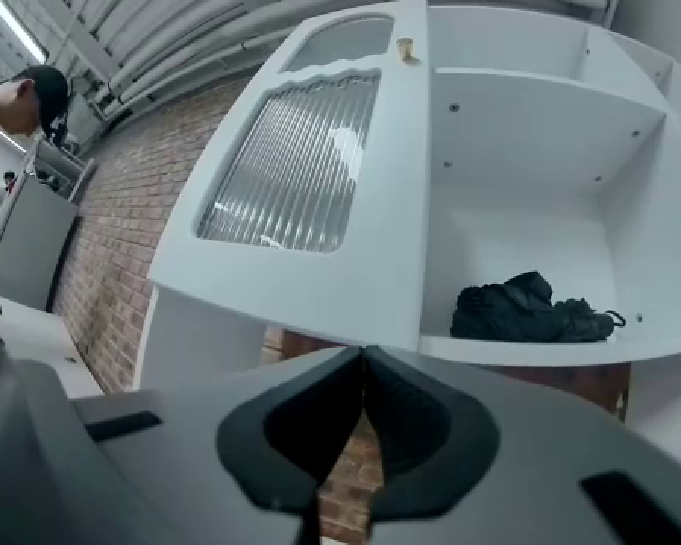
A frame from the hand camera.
Question: I want to know how far the small knob at pixel <405, 46> is from the camera. (in cm) Tell me briefly.
Answer: 19 centimeters from the camera.

Question: Work out how far the spot at pixel <231, 210> is from the camera's viewpoint. (in cm) Tell me briefly.
Answer: Depth: 23 centimeters.

Question: Please determine how far apart the white cabinet door at pixel <307, 192> and the open shelves at pixel <564, 122> are. (in cm) Answer in a sentence.
Answer: That's roughly 38 centimeters.

Question: Which would the camera see as farther away: the spot at pixel <572, 245> or the white cabinet door at pixel <307, 192>? Answer in a sentence.
Answer: The spot at pixel <572, 245> is the farther one.

Question: Check: the open shelves at pixel <564, 122> nearer than 10 centimeters to camera? (Y/N)
Answer: N

Question: Quick one: the spot at pixel <323, 298> or the spot at pixel <199, 117>, which is farther out from the camera? Answer in a sentence.
Answer: It would be the spot at pixel <199, 117>.

Question: Which of these is closer to the viewer: the spot at pixel <370, 316> or the spot at pixel <528, 304>? Answer in a sentence.
Answer: The nearer one is the spot at pixel <370, 316>.

